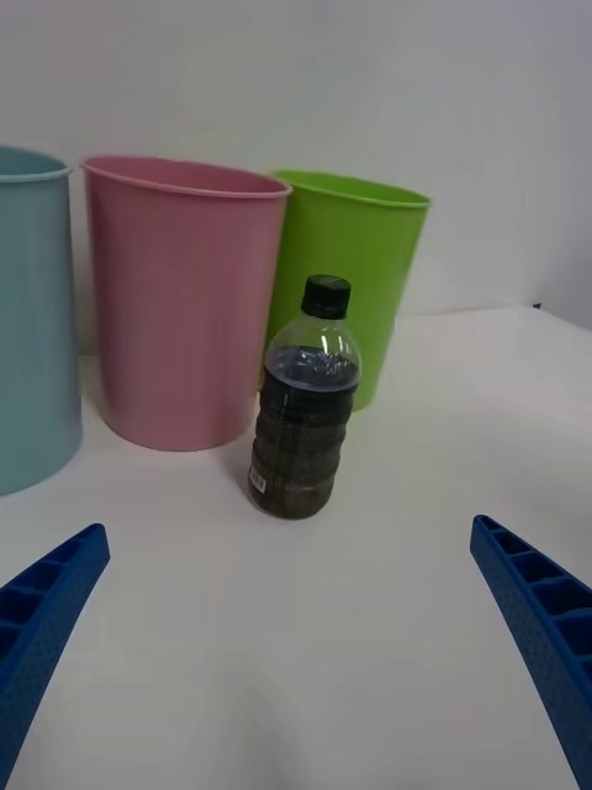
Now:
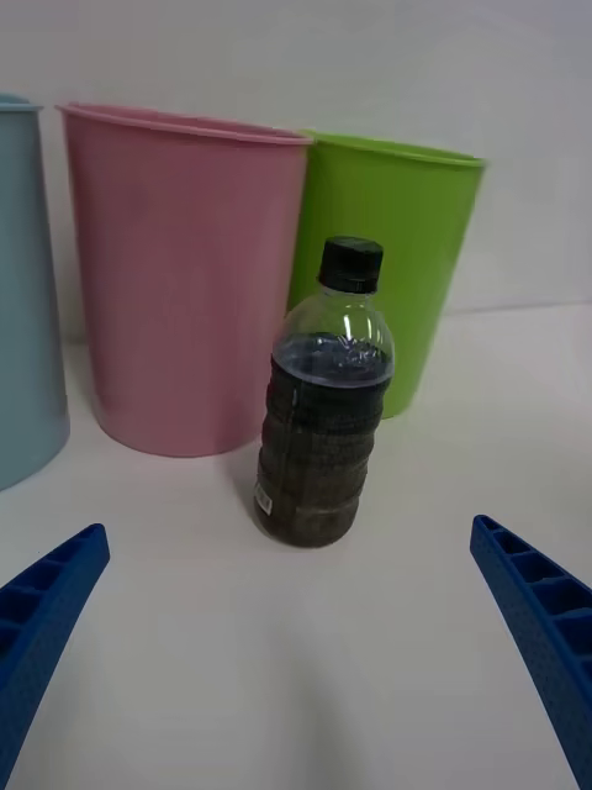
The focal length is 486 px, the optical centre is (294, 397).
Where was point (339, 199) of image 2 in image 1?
[310, 232]
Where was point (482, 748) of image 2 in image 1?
[431, 650]
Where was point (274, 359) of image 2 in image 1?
[267, 370]
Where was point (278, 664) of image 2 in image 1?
[279, 603]
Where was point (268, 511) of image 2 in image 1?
[262, 490]
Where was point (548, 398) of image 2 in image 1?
[487, 390]
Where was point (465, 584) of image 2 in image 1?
[419, 540]
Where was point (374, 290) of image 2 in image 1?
[344, 316]
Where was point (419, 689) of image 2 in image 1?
[386, 614]
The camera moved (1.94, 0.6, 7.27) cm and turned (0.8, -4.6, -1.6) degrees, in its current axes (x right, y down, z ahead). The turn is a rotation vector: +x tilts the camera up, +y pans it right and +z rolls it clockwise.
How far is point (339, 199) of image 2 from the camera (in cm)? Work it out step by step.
Same point in image 1: (310, 232)
Lens distortion: small
With the camera's turn undone = (310, 232) rotated by (-0.8, 4.6, 1.6) degrees = (354, 240)
Parallax in y = 240 - 199 = 41 px
Pixels from centre = 240 - 397 = -157 px
Depth = (focal length * move down - pixels from centre * move ahead) / parallax = (486 * 0.6 - (-157) * 7.27) / 41 = (291.6 - (-1141.39)) / 41 = 1432.99 / 41 = 35.0 cm
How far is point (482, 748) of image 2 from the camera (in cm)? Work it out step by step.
Same point in image 1: (431, 650)
Lens distortion: small
With the camera's turn undone = (431, 650) rotated by (-0.8, 4.6, 1.6) degrees = (468, 670)
Parallax in y = 670 - 748 = -78 px
Pixels from centre = 670 - 397 = 273 px
Depth = (focal length * move down - pixels from centre * move ahead) / parallax = (486 * 0.6 - 273 * 7.27) / (-78) = (291.6 - 1984.71) / (-78) = -1693.11 / (-78) = 21.7 cm
